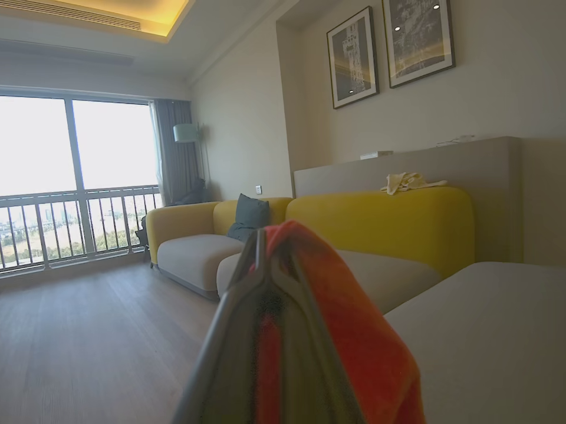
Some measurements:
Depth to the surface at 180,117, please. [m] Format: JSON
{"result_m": 3.51}

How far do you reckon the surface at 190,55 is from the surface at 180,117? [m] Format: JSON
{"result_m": 0.77}

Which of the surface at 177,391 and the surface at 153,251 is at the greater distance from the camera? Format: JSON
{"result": "surface at 153,251"}

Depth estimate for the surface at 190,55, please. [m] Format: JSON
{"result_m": 3.00}

